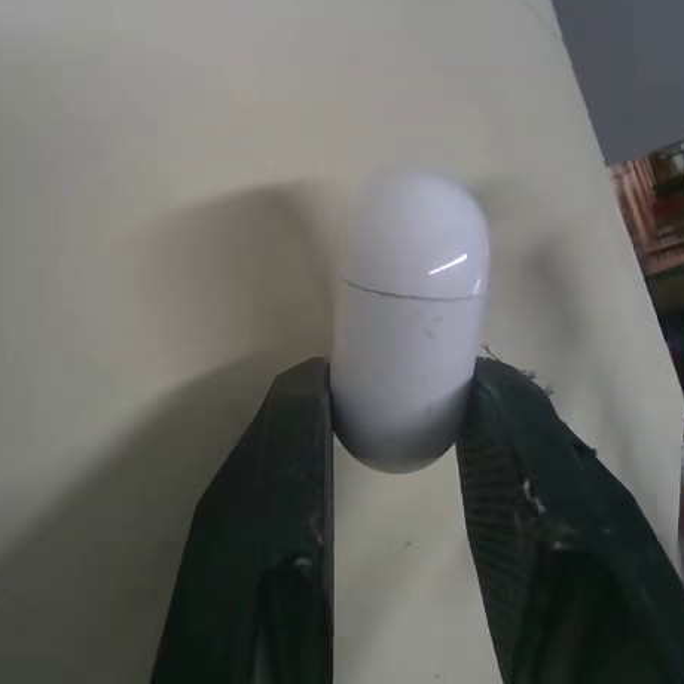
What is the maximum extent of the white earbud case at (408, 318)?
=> 4.3 cm
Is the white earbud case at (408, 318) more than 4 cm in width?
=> no
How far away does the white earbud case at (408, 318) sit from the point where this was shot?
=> 7.6 cm
